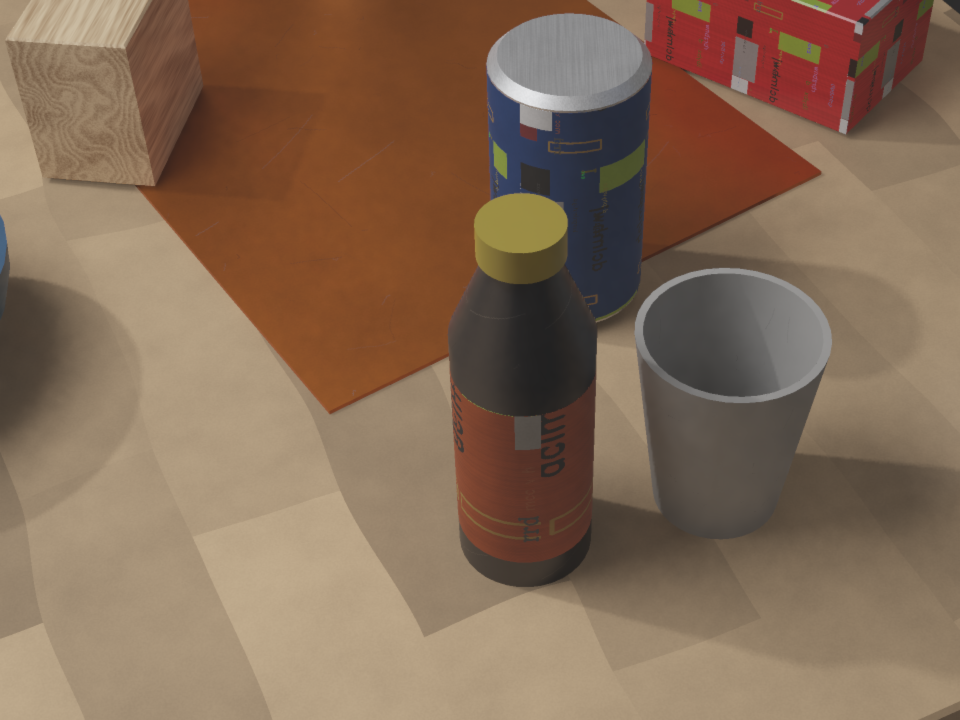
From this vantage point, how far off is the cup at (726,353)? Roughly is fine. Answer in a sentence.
The z-distance from the camera to the cup at (726,353) is 0.62 m.

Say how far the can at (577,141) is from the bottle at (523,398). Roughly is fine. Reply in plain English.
Straight-line distance, the can at (577,141) to the bottle at (523,398): 0.14 m.

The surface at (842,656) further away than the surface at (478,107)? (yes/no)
No.

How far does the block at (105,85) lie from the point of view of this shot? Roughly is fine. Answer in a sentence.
In camera coordinates, the block at (105,85) has a depth of 0.75 m.

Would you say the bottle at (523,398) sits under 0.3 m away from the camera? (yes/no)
No.

